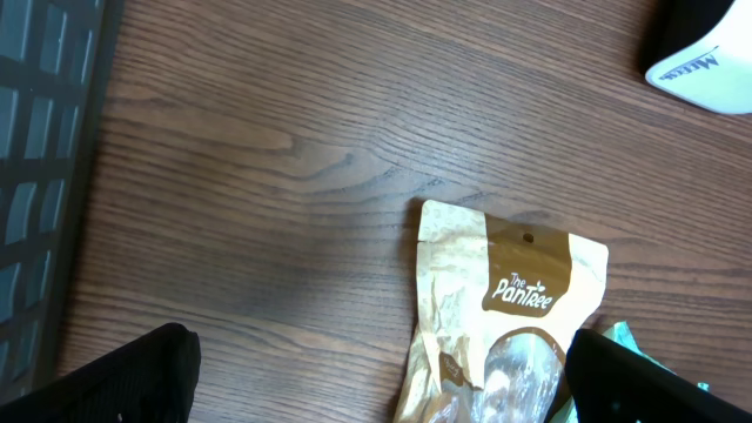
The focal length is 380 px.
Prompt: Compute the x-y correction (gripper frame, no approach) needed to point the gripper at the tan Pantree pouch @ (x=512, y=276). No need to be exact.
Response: You'd move 8cm right and 7cm down.

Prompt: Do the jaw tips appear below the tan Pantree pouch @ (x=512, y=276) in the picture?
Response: Yes.

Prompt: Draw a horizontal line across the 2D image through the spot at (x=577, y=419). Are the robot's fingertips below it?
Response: No.

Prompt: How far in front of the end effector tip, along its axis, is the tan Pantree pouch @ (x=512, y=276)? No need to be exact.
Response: About 12cm along the axis.

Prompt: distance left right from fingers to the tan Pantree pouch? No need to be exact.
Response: Roughly 8cm right for the tan Pantree pouch.

